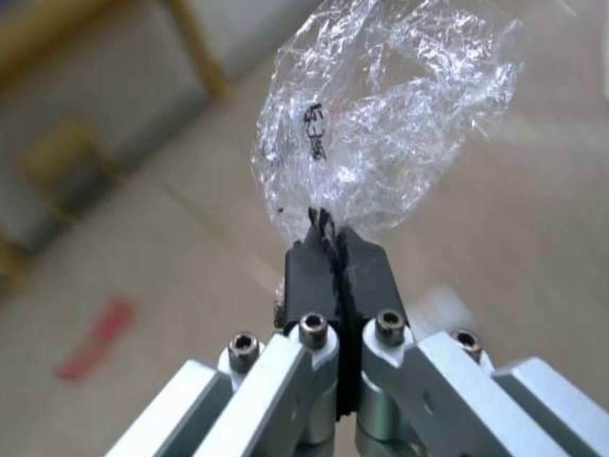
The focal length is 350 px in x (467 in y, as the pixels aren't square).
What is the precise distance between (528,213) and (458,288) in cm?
19.9

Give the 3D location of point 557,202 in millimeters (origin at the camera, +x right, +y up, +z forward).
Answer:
(495, 38, 677)

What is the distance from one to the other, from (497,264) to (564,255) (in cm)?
10.1

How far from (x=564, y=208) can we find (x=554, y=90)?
394mm

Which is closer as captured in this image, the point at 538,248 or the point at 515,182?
the point at 538,248

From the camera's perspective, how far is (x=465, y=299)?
0.628m

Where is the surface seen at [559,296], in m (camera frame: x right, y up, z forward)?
(0.407, -0.081, 0.550)

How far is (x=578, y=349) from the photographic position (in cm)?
48.6

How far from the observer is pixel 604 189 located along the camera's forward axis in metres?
0.647

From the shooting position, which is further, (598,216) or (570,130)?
(570,130)

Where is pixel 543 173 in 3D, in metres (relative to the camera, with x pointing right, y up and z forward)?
(0.514, 0.088, 0.747)

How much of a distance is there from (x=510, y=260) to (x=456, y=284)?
0.102 m

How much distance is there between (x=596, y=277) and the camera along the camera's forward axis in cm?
54.2

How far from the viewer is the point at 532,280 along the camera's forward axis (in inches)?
23.29

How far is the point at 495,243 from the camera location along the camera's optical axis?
2.238ft

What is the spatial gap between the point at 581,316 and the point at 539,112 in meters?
0.532

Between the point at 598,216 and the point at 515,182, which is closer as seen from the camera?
the point at 598,216

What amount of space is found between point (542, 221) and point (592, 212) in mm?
74

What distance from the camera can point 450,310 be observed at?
614mm

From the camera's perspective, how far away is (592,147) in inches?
28.76

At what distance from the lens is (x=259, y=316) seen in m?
0.744
